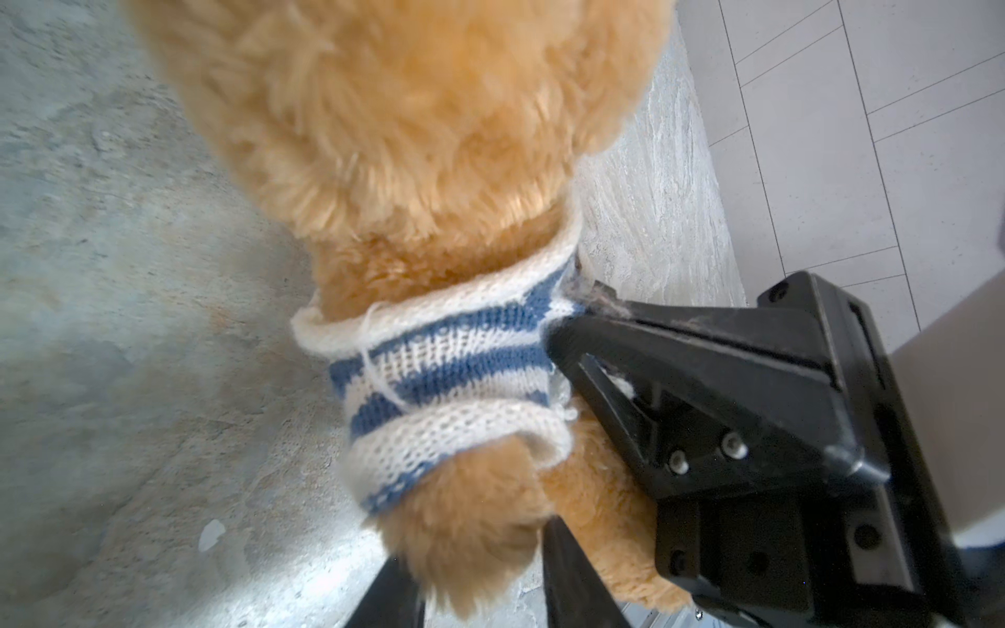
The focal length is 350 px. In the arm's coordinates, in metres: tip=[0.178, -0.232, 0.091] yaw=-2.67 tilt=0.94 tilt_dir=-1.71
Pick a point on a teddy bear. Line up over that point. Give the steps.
Teddy bear: pixel (403, 123)
Where the gripper would land: (481, 537)
Offset right in the picture ≈ -0.045 m
Offset up in the picture ≈ 0.073 m
Picture right, in the arm's axes = (cos(yaw), sin(yaw)) = (cos(-2.67), sin(-2.67)) = (-0.891, -0.454)
Picture up, in the arm's axes = (-sin(yaw), cos(yaw)) = (0.454, -0.891)
Move = offset right × picture right + offset up × picture up = -0.045 × (-0.891, -0.454) + 0.073 × (0.454, -0.891) = (0.073, -0.045) m
Target = tip + move = (0.178, -0.232) + (0.073, -0.045) = (0.251, -0.277) m
Distance to move = √(0.073² + (-0.045)²) = 0.086 m
Lined up before the move (within 0.02 m)? 0.086 ≥ 0.02, so no
